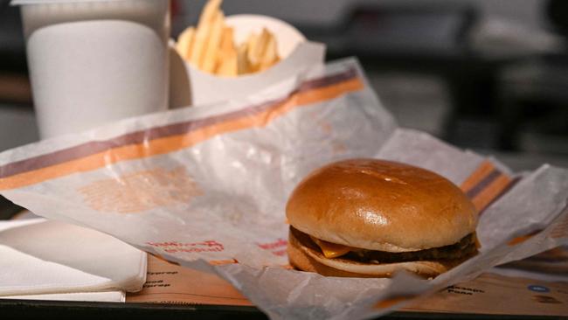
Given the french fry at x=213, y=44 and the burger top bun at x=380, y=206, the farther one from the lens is the french fry.
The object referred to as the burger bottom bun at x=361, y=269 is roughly 9.2 cm long.
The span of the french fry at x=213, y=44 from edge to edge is 0.9 cm.
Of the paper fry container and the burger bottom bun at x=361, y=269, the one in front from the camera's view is the burger bottom bun.
